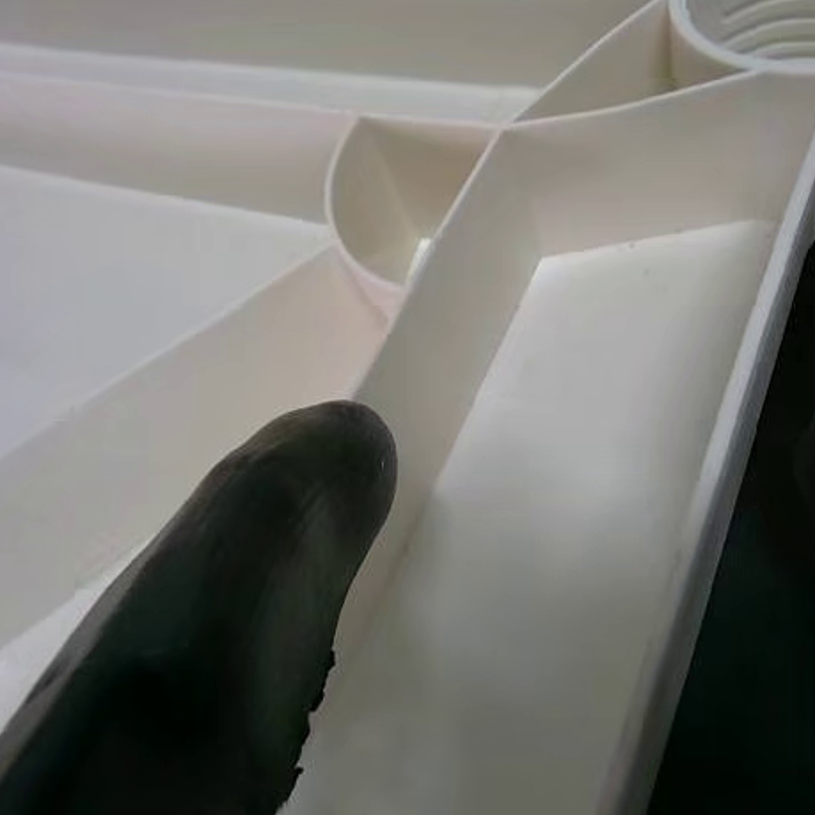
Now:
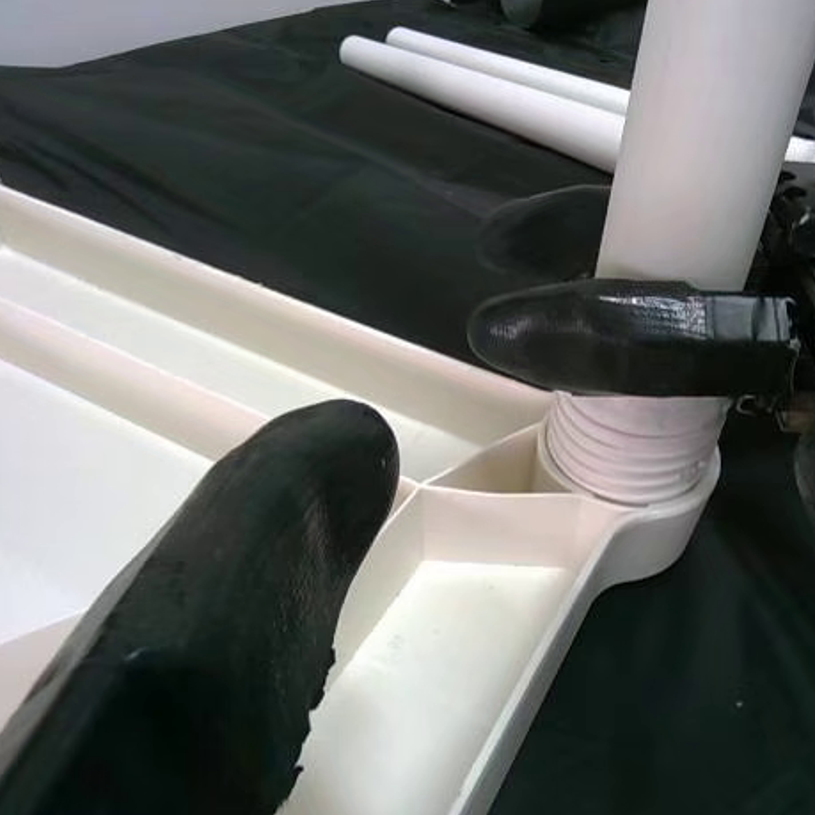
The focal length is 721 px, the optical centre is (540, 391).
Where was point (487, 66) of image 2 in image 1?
out of view
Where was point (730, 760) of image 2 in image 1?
out of view
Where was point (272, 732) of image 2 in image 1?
on the gripper
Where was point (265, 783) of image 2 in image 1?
on the gripper
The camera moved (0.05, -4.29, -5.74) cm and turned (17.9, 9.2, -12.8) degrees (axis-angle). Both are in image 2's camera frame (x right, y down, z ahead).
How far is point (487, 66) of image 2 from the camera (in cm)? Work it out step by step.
Same point in image 1: out of view, so can't triangulate
Estimated depth ≈ 45.9 cm
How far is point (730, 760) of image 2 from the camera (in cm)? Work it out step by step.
Same point in image 1: out of view, so can't triangulate
Estimated depth ≈ 19.4 cm
